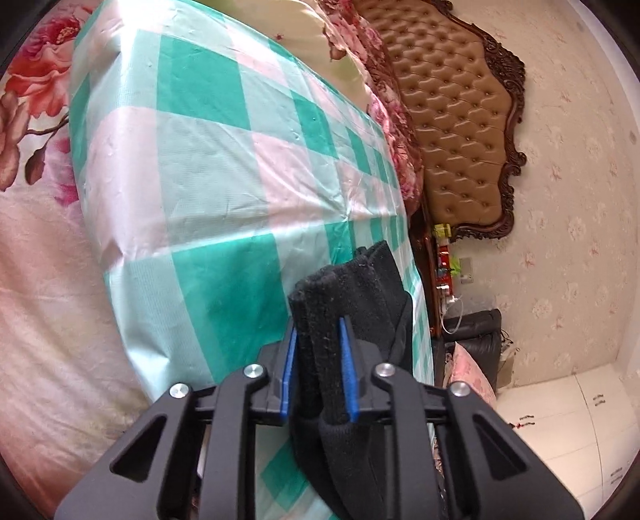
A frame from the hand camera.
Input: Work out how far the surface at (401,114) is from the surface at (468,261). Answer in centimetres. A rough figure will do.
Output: 103 cm
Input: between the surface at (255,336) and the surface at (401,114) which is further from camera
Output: The surface at (401,114)
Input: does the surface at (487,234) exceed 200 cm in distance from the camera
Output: No
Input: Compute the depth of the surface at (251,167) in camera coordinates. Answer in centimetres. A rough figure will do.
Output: 11 cm
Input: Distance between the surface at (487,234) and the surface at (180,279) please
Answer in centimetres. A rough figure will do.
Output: 163 cm
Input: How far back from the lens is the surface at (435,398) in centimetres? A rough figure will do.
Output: 7 cm
